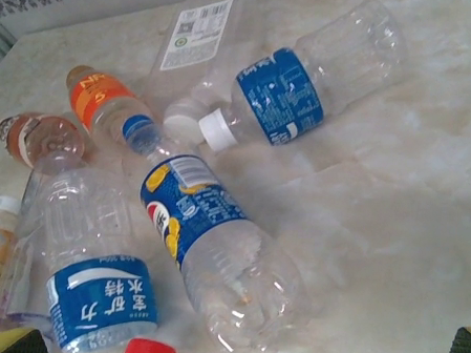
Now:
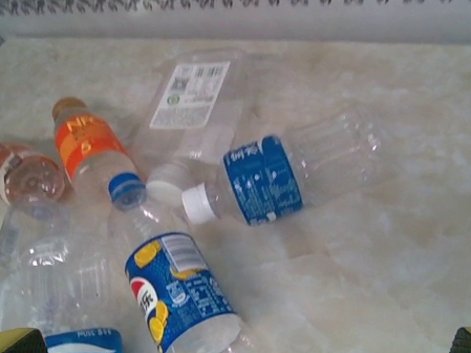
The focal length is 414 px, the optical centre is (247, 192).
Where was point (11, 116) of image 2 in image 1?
[29, 101]
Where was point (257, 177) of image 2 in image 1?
[272, 85]
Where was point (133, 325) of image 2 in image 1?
[163, 261]
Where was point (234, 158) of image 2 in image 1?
[246, 73]
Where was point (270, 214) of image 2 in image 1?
[290, 126]
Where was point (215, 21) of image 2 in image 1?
out of view
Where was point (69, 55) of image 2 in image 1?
[79, 38]
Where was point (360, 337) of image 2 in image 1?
[400, 231]
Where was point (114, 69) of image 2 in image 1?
[123, 41]
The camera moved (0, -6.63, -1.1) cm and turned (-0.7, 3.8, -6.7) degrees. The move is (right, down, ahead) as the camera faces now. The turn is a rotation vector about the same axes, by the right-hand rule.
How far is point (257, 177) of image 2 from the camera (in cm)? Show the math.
In image 1: (272, 85)
Lens distortion: small
With the camera's turn undone = (272, 85) rotated by (0.7, -3.8, 6.7) degrees = (257, 82)
Shift in y = 82 - 177 = -95 px
Pixels from centre = 82 - 192 = -110 px
Depth = (focal length * move down - pixels from centre * move ahead) / shift = (414 * (-6.63) - (-110) * (-1.1)) / (-95) = (-2744.82 - 121) / (-95) = -2865.82 / (-95) = 30.2 cm
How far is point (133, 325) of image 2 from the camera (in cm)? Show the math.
In image 1: (163, 261)
Lens distortion: small
With the camera's turn undone = (163, 261) rotated by (0.7, -3.8, 6.7) degrees = (127, 245)
Shift in y = 245 - 325 = -80 px
Pixels from centre = 245 - 192 = 53 px
Depth = (focal length * move down - pixels from centre * move ahead) / shift = (414 * (-6.63) - 53 * (-1.1)) / (-80) = (-2744.82 - (-58.3)) / (-80) = -2686.52 / (-80) = 33.6 cm
